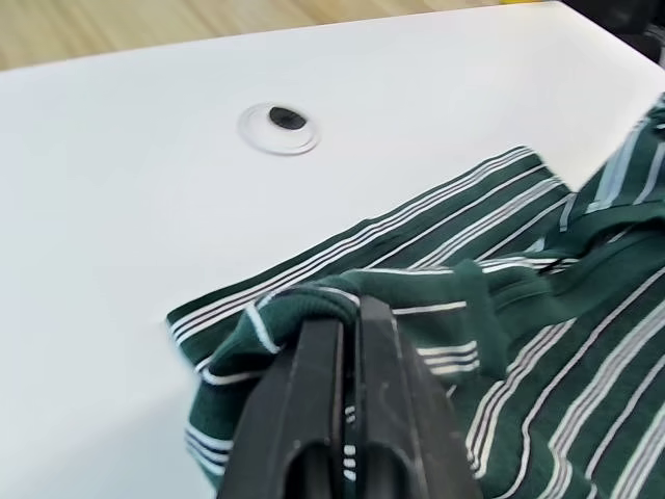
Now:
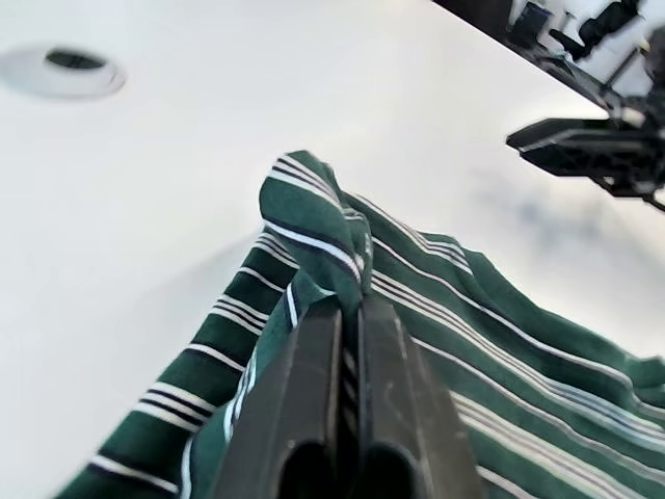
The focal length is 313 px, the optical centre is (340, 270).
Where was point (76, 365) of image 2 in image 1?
hidden
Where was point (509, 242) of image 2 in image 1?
hidden
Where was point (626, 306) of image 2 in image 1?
out of view
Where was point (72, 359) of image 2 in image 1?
hidden
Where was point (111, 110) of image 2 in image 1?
[313, 166]
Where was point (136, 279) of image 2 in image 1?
hidden
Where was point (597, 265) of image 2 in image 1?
out of view
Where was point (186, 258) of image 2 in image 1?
hidden
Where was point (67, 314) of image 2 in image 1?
hidden
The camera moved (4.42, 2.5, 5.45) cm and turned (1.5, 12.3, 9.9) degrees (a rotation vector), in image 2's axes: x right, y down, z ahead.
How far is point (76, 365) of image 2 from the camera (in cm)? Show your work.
In image 1: hidden, so can't triangulate
Depth ≈ 10.3 cm
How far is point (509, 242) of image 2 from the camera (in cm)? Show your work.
In image 1: hidden, so can't triangulate
Depth ≈ 21.7 cm
